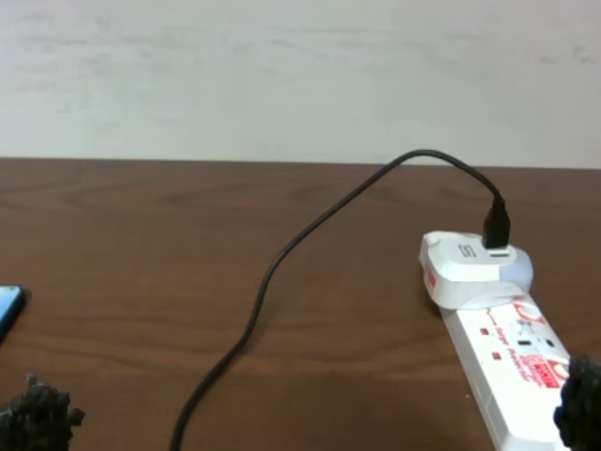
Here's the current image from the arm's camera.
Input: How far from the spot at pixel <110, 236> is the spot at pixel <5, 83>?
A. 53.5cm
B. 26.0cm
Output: B
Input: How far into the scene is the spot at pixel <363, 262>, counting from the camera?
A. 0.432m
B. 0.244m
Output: A
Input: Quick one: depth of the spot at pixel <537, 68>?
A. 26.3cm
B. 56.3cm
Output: B
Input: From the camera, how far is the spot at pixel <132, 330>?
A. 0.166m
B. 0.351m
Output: B
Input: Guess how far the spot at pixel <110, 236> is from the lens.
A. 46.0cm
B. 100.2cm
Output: A
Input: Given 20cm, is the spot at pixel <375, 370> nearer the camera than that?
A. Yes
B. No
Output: B
